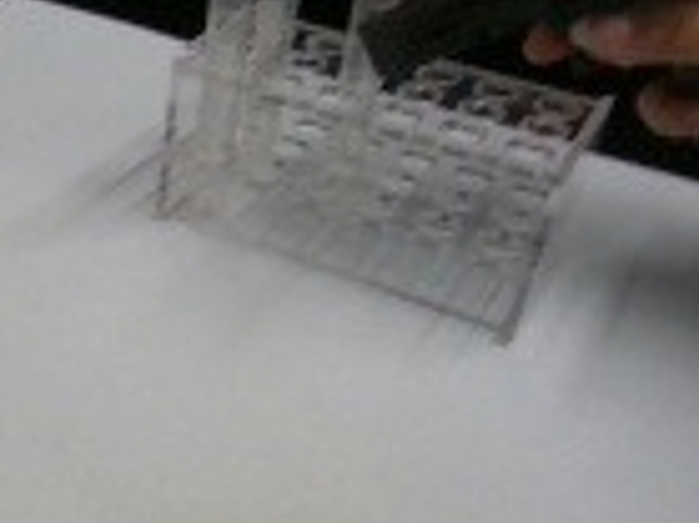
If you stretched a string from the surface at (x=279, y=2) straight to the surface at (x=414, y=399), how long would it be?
7.2 inches
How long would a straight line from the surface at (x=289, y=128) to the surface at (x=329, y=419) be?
5.1 inches
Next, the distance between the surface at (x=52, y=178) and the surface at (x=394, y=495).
8.9 inches
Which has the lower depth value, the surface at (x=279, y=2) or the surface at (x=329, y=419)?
the surface at (x=329, y=419)
